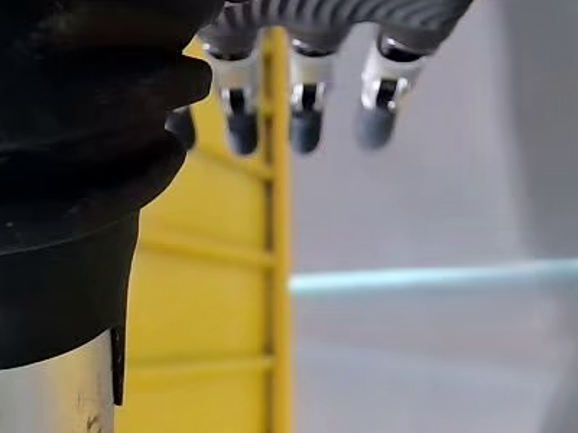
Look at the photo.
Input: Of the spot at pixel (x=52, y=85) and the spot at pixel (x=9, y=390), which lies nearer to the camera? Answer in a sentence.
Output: That would be the spot at pixel (x=52, y=85).
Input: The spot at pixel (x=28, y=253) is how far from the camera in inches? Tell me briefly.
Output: Around 2 inches.
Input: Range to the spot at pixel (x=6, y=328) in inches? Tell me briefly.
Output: 3 inches, roughly.
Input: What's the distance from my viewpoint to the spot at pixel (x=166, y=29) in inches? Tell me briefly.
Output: 2 inches, roughly.
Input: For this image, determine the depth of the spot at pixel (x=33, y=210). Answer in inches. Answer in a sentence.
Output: The spot at pixel (x=33, y=210) sits about 2 inches away.
